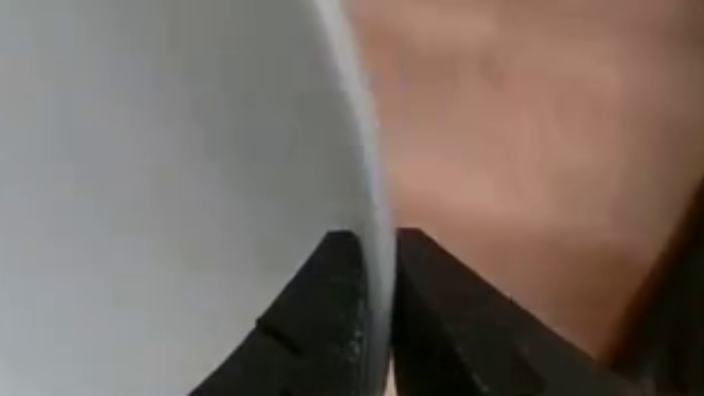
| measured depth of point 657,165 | 21 cm |
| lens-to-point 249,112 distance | 13 cm |
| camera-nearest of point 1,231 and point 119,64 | point 119,64 |
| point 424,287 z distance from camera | 9 cm |
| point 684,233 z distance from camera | 22 cm |
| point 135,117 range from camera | 14 cm |
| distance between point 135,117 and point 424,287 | 8 cm |
